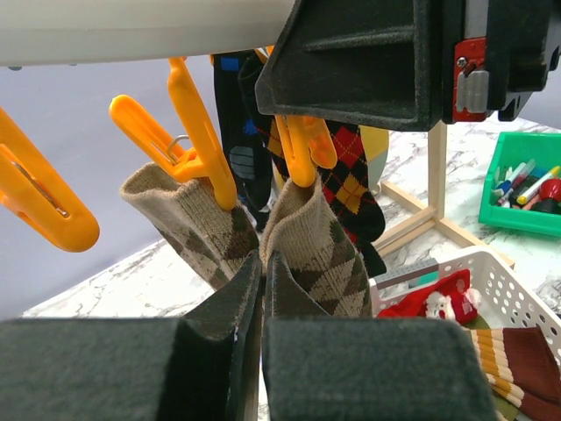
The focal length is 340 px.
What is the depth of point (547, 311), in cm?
33.9
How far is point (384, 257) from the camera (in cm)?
54.9
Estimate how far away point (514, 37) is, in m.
0.07
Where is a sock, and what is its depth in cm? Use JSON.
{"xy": [213, 239], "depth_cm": 15.0}
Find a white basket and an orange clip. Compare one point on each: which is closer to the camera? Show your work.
White basket: at (509, 306), depth ≈ 39.7 cm
Orange clip: at (33, 192), depth ≈ 10.6 cm
Depths: 10.6 < 39.7
Answer: orange clip
